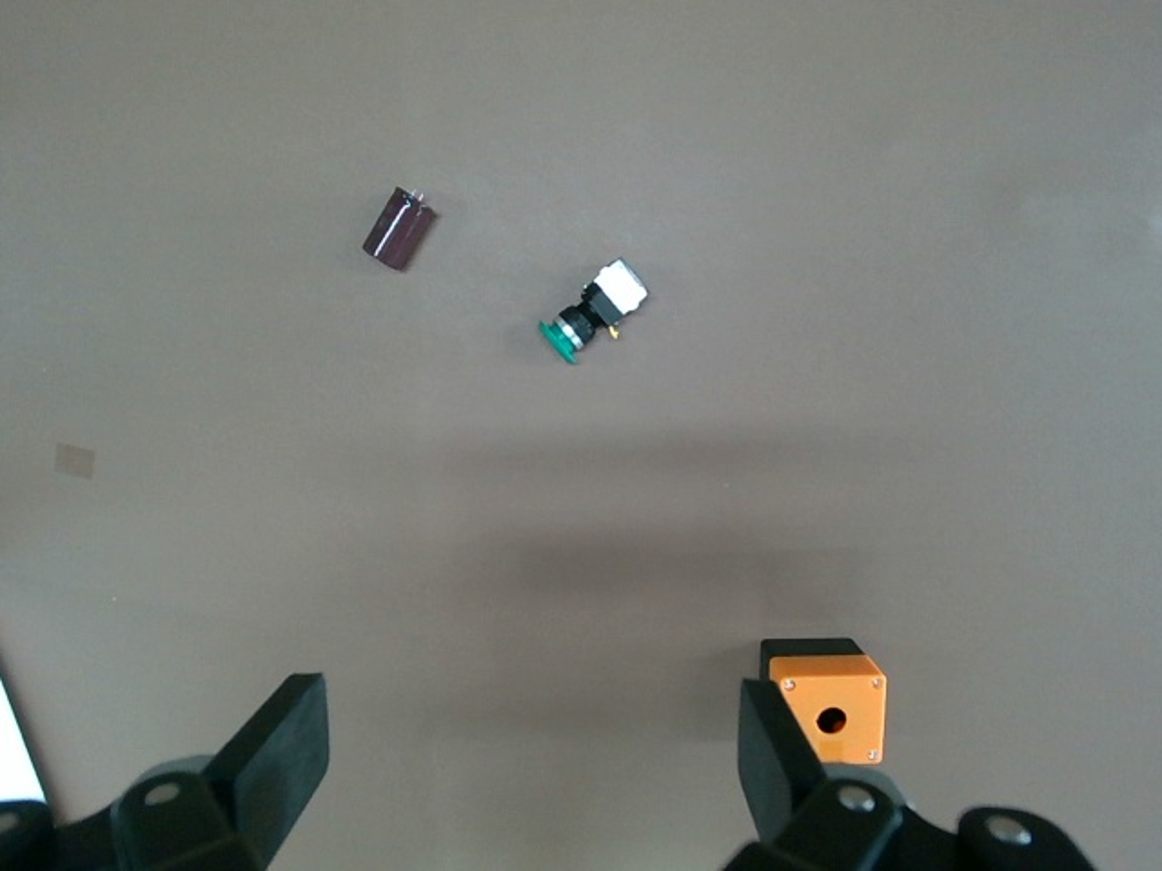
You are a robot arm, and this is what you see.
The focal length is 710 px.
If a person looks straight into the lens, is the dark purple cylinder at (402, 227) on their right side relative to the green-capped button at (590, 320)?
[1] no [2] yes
2
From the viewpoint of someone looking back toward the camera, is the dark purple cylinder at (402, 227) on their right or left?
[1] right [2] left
1
